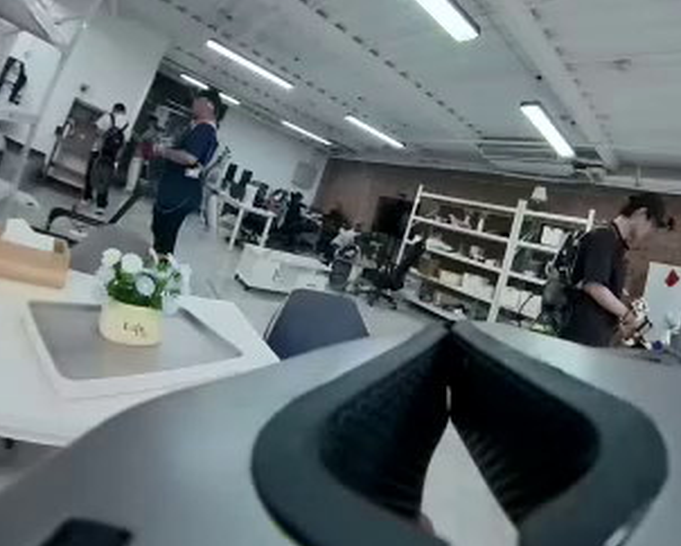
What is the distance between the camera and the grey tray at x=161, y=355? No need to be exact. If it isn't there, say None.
2 feet
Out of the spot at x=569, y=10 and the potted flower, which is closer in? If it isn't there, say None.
the potted flower
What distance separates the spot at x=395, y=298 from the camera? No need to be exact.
18 feet
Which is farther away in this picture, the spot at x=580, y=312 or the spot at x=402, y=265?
the spot at x=402, y=265
